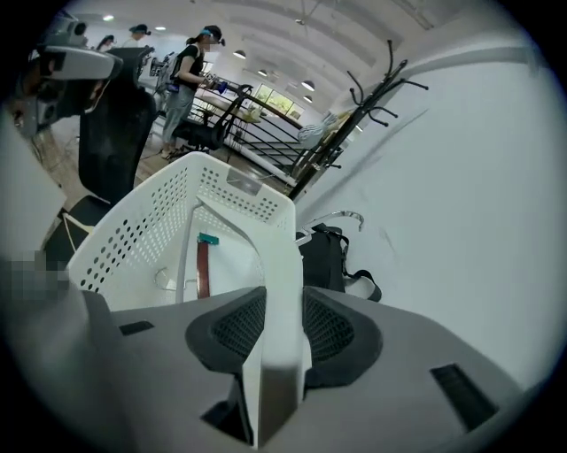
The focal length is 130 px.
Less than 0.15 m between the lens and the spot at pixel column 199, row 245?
No

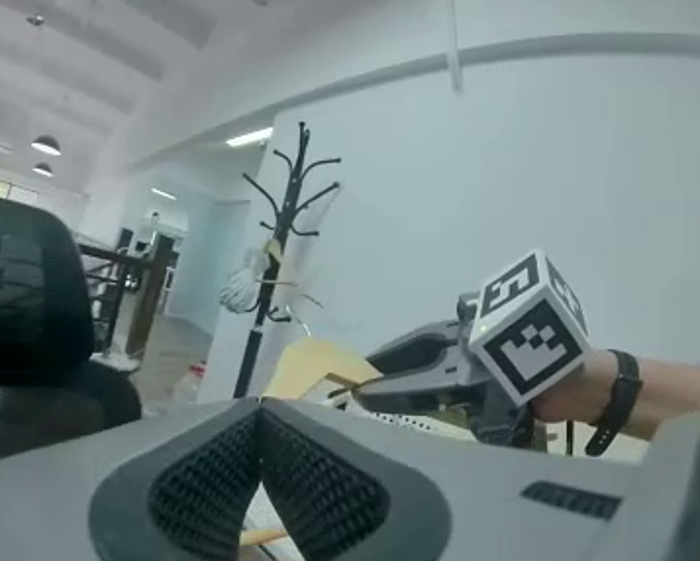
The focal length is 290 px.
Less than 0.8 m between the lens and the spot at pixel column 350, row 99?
No

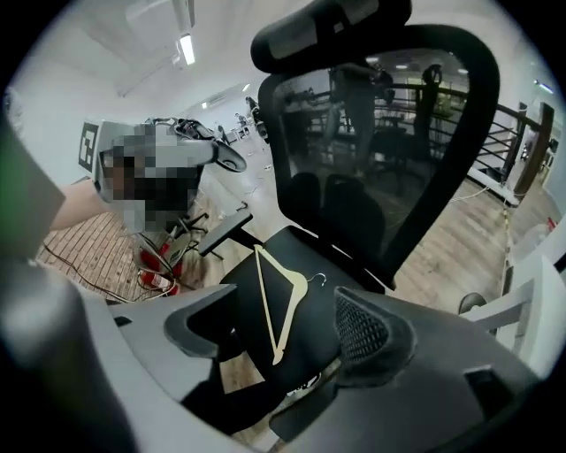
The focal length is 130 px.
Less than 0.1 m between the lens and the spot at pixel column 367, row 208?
No

